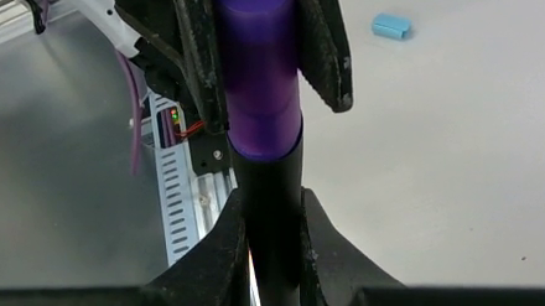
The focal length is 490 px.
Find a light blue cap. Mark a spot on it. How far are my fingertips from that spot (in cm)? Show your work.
Where the fingertips would meet: at (276, 200), depth ~ 14.9 cm
Light blue cap: at (390, 26), depth ~ 55.4 cm
Forward = object depth - fingertip depth = 55.4 - 14.9 = 40.5 cm
Right of the fingertips ~ 12.6 cm
Down from the fingertips ~ -14.2 cm
Straight-line distance = sqrt(forward**2 + right**2 + down**2) = sqrt(40.5**2 + 12.6**2 + (-14.2)**2) = 44.7 cm
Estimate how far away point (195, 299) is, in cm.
7.1
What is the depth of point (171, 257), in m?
0.525
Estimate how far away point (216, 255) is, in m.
0.094
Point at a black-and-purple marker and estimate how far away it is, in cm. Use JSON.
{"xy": [254, 57], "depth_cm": 8.3}
